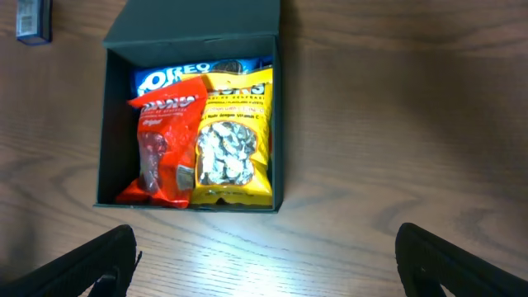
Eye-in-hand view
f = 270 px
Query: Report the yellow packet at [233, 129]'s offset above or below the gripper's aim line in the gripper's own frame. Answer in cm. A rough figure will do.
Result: Go 3cm down.
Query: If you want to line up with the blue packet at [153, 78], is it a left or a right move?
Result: Should be left.
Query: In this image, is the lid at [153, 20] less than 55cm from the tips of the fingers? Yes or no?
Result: yes
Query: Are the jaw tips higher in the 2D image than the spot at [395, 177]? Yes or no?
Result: No.
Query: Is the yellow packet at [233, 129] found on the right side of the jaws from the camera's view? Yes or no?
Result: no
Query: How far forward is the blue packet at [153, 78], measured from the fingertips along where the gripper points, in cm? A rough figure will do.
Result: Roughly 26cm.
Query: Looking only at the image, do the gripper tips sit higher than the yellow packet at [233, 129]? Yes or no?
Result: No.
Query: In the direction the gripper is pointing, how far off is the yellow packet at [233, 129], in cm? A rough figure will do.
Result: About 20cm, forward only.
